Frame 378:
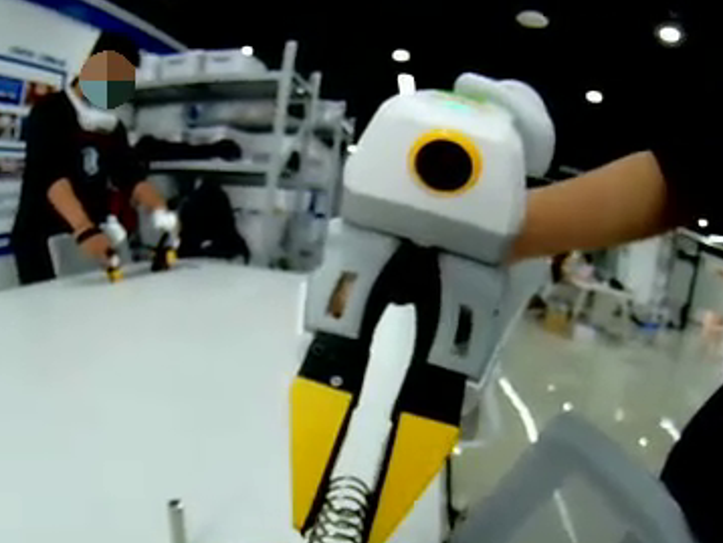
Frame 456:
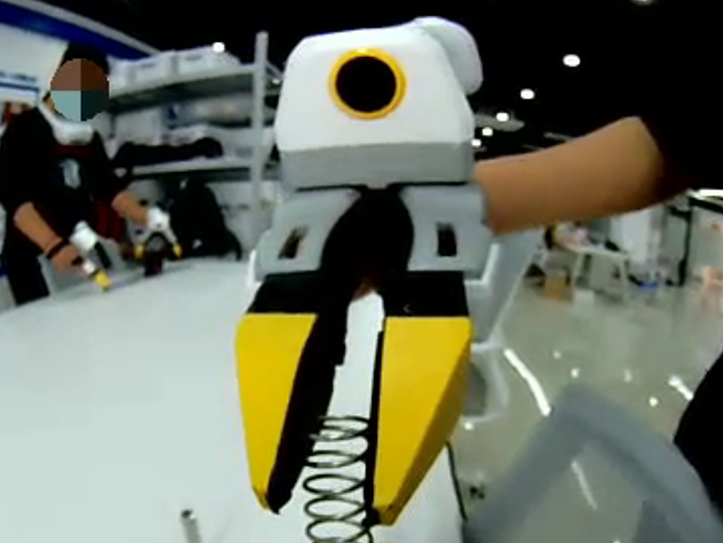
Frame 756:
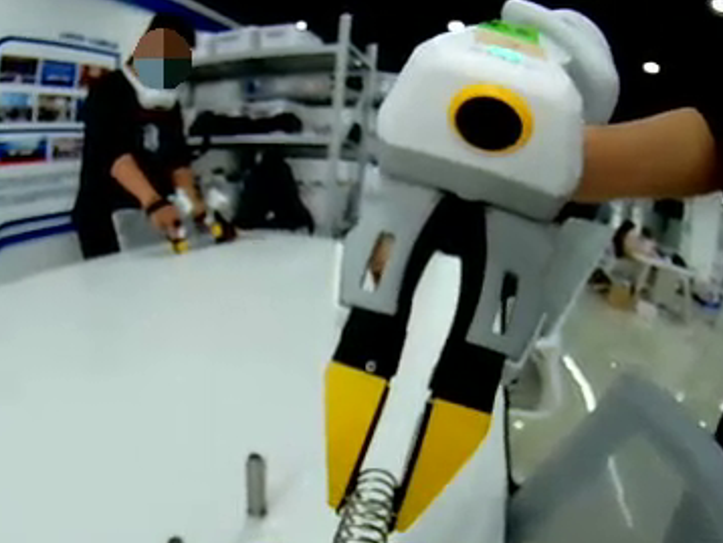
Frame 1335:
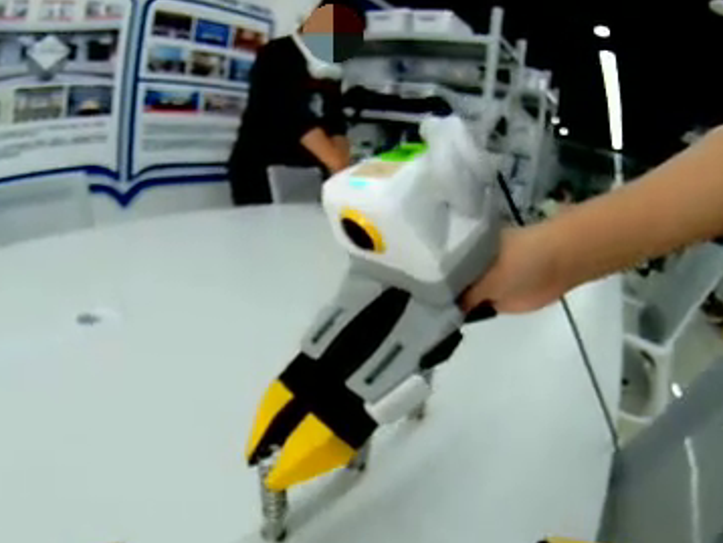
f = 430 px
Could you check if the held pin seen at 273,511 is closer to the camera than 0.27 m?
yes
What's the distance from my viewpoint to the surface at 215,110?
That's 2.44 m.
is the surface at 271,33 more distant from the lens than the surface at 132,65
yes
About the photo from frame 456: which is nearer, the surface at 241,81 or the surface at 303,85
It looks like the surface at 303,85 is nearer.
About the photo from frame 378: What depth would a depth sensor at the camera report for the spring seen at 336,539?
Its depth is about 0.10 m.
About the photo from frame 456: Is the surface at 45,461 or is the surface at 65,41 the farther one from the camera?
It would be the surface at 65,41.
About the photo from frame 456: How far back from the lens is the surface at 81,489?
Looks like 0.31 m.
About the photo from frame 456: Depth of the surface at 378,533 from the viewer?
The depth is 0.31 m.
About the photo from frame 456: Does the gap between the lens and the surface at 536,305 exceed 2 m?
yes
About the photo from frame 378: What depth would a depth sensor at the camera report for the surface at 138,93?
2.55 m or so.
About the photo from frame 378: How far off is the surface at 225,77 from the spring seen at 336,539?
Around 2.62 m, point to point.
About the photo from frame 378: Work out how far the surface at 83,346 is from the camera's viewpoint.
Close to 0.64 m.
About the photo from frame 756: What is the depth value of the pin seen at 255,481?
Roughly 0.28 m.
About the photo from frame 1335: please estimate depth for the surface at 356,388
About 0.21 m.
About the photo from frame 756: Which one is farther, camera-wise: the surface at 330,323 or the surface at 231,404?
The surface at 330,323, I'd say.
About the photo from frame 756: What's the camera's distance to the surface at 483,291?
The depth is 0.15 m.
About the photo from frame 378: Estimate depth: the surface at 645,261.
Approximately 4.93 m.
